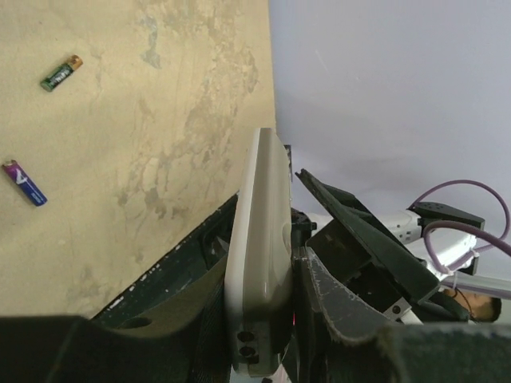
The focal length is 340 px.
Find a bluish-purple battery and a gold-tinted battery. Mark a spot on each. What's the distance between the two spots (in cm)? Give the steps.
Bluish-purple battery: at (13, 169), depth ≈ 26.9 cm
Gold-tinted battery: at (72, 64), depth ≈ 30.5 cm
Offset in the image plane ≈ 10.0 cm
Depth offset = 30.5 - 26.9 = 3.6 cm
Distance = sqrt(offset in the image plane^2 + depth offset^2) = sqrt(10.0^2 + 3.6^2) = 10.6 cm
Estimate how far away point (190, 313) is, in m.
0.077
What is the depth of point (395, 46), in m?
0.668
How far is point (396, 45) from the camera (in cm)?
66.5
